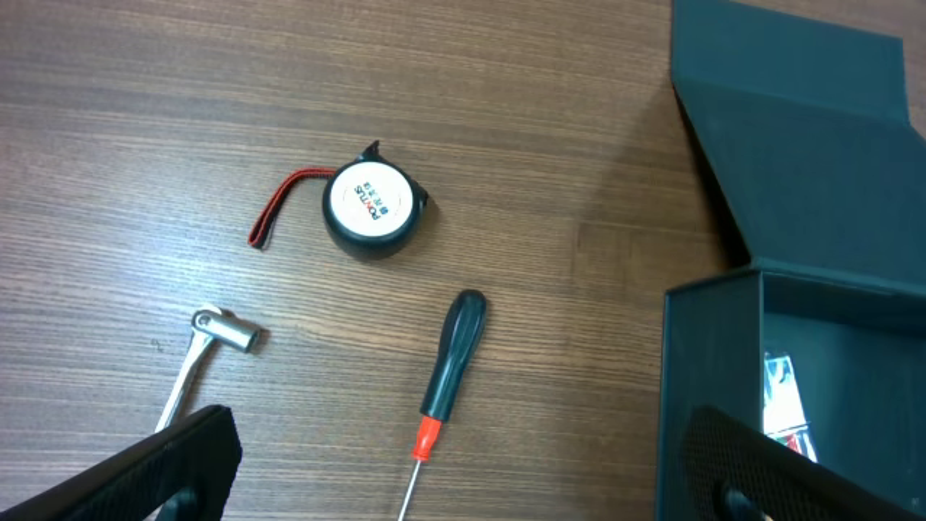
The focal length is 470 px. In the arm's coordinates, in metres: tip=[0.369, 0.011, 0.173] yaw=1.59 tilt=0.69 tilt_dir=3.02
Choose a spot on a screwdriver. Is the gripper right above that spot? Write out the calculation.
Screwdriver: at (465, 323)
Going straight down, the gripper lands at: (423, 390)
Offset right in the image ≈ 0.022 m
Offset up in the image ≈ 0.038 m
Image right, in the arm's axes = (cos(yaw), sin(yaw)) = (cos(1.59), sin(1.59)) = (-0.019, 1.000)
Image up, in the arm's axes = (-sin(yaw), cos(yaw)) = (-1.000, -0.019)
Move = offset right · image right + offset up · image up = 0.022 · (-0.019, 1.000) + 0.038 · (-1.000, -0.019) = (-0.038, 0.021) m
Goal = tip + move = (0.369, 0.011) + (-0.038, 0.021) = (0.331, 0.032) m
Distance to move = √((-0.038)² + 0.021²) = 0.043 m
Lined up (within 0.02 m)? 0.043 ≥ 0.02, so no
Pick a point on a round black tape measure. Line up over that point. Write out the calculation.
Round black tape measure: at (374, 200)
Going straight down, the gripper lands at: (423, 390)
Offset right in the image ≈ -0.032 m
Offset up in the image ≈ 0.101 m
Image right, in the arm's axes = (cos(yaw), sin(yaw)) = (cos(1.59), sin(1.59)) = (-0.019, 1.000)
Image up, in the arm's axes = (-sin(yaw), cos(yaw)) = (-1.000, -0.019)
Move = offset right · image right + offset up · image up = -0.032 · (-0.019, 1.000) + 0.101 · (-1.000, -0.019) = (-0.100, -0.034) m
Goal = tip + move = (0.369, 0.011) + (-0.100, -0.034) = (0.269, -0.023) m
Distance to move = √((-0.100)² + (-0.034)²) = 0.106 m
Lined up before moving (within 0.02 m)? 0.106 ≥ 0.02, so no
